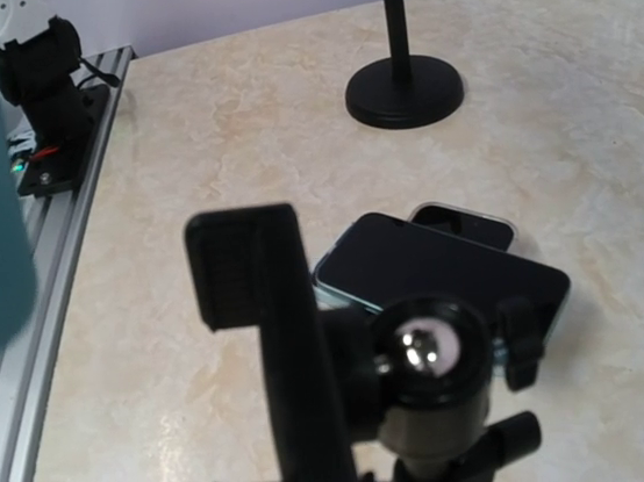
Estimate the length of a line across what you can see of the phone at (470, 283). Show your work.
True size ≈ 14.7 cm
Edge pixels: (328, 253), (562, 303)
Size in the image = √((562 - 328)² + (303 - 253)²) = 239 px
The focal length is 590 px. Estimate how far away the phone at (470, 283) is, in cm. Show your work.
Depth = focal length × true size / size in the image = 590 × 14.7 / 239 = 36.3 cm
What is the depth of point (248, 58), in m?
0.695
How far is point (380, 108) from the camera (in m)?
0.526
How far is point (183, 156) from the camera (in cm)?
56.6
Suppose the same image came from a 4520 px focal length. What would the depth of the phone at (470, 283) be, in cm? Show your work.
Depth = focal length × true size / size in the image = 4520 × 14.7 / 239 = 278.0 cm
